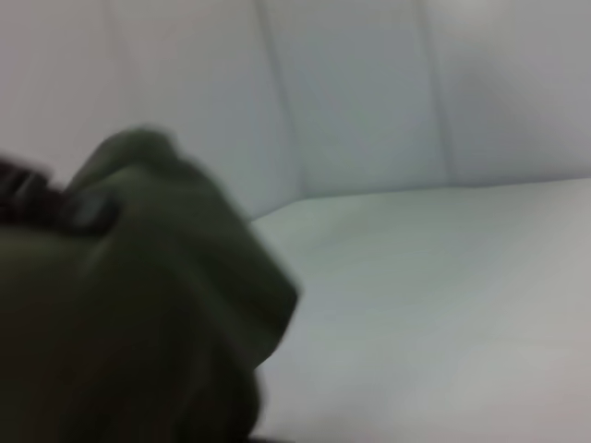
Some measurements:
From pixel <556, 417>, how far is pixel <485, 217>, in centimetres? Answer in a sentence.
They're about 51.0 cm apart.
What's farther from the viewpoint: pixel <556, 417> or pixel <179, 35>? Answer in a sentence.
The farther one is pixel <179, 35>.
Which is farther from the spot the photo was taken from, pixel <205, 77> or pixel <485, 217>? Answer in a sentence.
I think pixel <205, 77>.
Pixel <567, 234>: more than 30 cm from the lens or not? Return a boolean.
true
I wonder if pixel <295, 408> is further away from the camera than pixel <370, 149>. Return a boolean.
false
